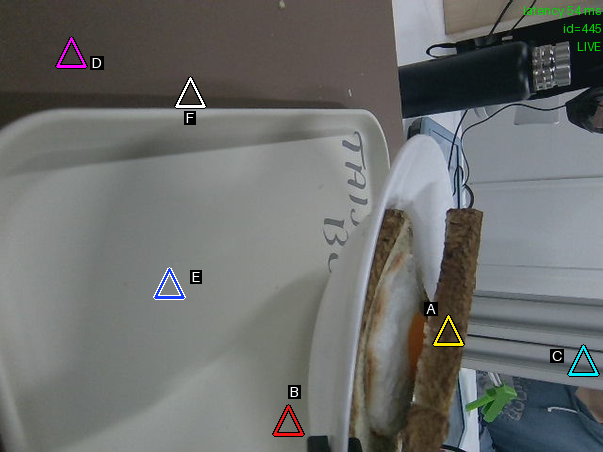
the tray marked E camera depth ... 16.5 cm.
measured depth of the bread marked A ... 17.0 cm.
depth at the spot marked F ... 17.8 cm.
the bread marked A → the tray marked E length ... 10.8 cm.
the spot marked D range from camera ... 13.5 cm.
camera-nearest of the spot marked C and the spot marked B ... The spot marked B.
